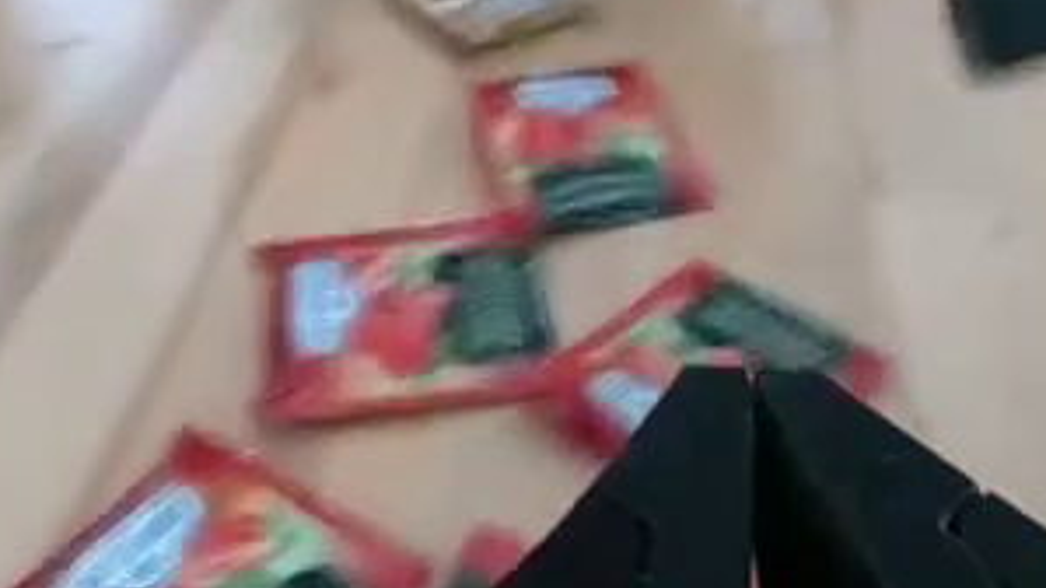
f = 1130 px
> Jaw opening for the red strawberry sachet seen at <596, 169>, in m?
0.062 meters
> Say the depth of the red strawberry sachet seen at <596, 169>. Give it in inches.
13.6 inches
